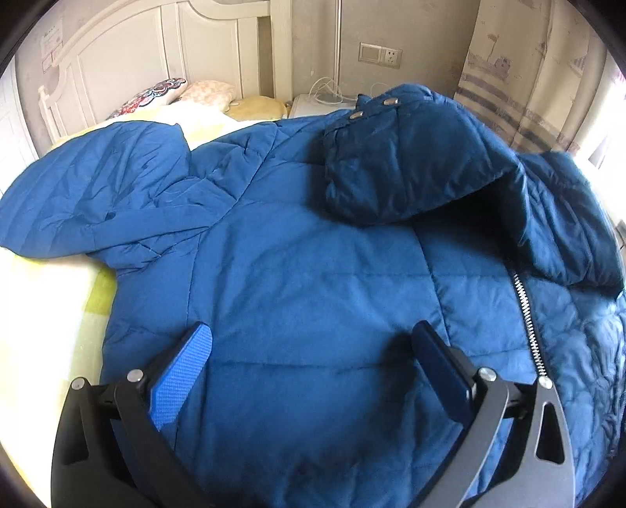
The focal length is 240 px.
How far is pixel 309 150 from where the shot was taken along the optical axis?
19.4 cm

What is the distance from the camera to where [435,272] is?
0.424ft

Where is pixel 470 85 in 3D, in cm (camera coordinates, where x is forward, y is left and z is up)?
(50.6, -51.5, 56.2)

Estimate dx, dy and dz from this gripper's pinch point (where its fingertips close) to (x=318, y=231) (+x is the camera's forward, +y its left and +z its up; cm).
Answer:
(1.6, -0.4, 5.1)

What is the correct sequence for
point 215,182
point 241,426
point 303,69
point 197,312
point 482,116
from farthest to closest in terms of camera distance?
point 303,69, point 482,116, point 215,182, point 197,312, point 241,426

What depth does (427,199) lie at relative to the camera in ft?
0.397

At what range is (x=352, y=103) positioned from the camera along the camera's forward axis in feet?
2.309

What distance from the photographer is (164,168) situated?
14.1 centimetres

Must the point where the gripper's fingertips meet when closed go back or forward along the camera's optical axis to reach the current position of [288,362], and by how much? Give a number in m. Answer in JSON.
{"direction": "back", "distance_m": 0.027}

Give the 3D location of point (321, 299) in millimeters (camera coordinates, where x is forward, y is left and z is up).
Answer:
(120, -5, -20)

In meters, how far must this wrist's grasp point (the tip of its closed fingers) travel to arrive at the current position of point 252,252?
0.052

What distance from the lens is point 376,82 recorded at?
2.448 ft

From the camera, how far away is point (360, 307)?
11.8 cm

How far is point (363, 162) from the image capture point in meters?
0.136

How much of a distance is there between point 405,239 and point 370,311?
5.5 cm

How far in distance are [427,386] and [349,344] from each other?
4.5 centimetres

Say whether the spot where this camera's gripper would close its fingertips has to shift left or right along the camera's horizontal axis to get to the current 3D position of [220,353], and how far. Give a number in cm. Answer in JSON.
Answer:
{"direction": "left", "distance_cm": 4.4}

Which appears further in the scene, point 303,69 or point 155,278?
point 303,69

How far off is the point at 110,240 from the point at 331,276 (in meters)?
0.135

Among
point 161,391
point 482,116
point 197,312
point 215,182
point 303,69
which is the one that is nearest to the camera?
point 161,391

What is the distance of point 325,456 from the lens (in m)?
0.077

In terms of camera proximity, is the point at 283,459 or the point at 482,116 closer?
the point at 283,459

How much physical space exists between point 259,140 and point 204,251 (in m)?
0.118

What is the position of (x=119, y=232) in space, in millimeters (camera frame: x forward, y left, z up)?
(112, 116, 16)

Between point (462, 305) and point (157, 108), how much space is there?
1.232 feet

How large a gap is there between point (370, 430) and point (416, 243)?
0.361 ft

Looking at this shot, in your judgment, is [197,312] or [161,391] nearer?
[161,391]
